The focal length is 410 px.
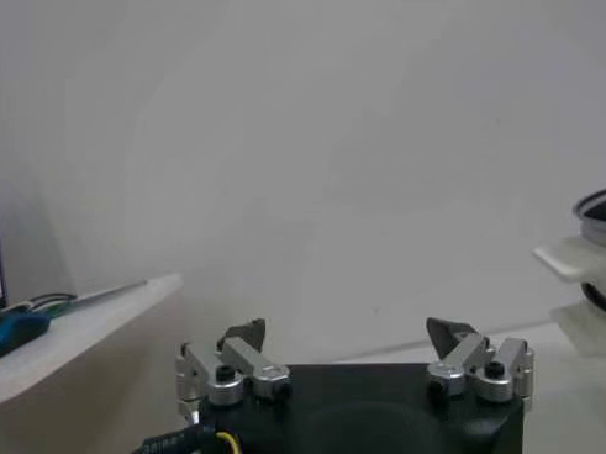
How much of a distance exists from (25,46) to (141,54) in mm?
202

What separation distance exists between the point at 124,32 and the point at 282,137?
0.301 metres

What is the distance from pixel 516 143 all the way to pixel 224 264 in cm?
49.1

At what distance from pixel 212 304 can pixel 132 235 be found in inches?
7.00

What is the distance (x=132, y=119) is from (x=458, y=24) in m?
0.521

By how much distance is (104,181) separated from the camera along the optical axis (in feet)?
2.272

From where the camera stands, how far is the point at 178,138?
0.661 meters

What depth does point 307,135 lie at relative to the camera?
62.6cm

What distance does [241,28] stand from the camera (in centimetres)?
62.2

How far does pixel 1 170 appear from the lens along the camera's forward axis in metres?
0.721

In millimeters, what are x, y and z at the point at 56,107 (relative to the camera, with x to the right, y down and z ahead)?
(-406, -196, 689)

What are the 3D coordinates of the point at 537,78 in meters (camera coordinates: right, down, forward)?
(0.336, -0.212, 0.559)

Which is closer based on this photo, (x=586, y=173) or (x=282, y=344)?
(x=586, y=173)

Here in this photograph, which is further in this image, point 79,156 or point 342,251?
point 79,156

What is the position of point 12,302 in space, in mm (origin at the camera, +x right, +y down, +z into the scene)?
(-519, 136, 750)

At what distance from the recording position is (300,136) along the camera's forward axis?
629mm

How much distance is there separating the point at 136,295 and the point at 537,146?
23.22 inches

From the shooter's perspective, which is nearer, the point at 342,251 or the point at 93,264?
the point at 342,251

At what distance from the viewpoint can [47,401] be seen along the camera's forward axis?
2.561 feet

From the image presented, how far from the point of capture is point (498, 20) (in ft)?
1.831

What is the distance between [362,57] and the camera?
597 millimetres
